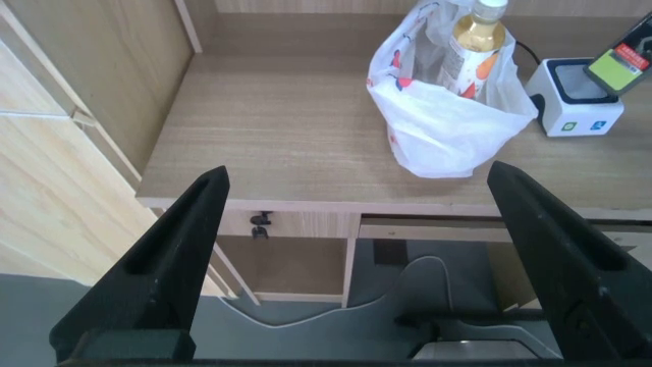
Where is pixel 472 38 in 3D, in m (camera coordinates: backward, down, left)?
(-0.444, -0.204, -0.194)

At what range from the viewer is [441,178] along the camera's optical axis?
0.48 m

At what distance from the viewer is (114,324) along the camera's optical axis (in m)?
0.07

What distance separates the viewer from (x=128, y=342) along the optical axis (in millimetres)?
65

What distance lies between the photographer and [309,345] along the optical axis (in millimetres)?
1025

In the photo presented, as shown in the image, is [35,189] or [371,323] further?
[371,323]

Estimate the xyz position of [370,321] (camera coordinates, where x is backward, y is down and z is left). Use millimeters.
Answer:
(-1058, 399, -141)

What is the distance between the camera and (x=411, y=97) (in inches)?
16.55

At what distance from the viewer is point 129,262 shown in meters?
0.09

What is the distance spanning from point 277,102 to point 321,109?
76 mm

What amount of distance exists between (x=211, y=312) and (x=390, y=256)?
0.61 metres

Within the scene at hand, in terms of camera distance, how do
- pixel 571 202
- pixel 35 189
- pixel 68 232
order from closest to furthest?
pixel 571 202 → pixel 35 189 → pixel 68 232

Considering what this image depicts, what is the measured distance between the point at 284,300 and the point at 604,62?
0.95 meters

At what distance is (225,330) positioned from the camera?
104.5cm

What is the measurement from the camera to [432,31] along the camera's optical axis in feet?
1.98

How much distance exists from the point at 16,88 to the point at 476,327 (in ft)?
3.87

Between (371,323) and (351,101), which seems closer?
(351,101)
